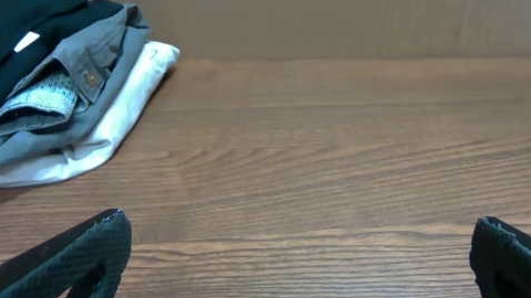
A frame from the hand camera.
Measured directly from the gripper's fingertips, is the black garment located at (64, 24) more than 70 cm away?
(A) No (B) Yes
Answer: A
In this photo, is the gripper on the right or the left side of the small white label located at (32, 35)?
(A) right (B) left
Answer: A
